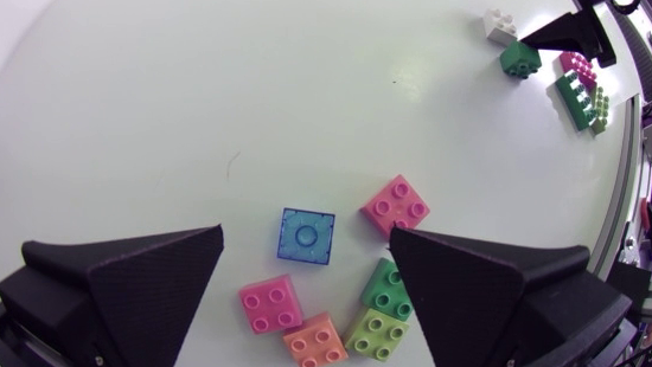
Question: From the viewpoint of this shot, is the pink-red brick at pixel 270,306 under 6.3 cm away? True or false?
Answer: false

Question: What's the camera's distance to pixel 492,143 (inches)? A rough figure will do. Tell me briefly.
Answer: In camera coordinates, pixel 492,143 has a depth of 7 in.

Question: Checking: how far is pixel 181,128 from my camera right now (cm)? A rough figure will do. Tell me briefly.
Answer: In camera coordinates, pixel 181,128 has a depth of 18 cm.

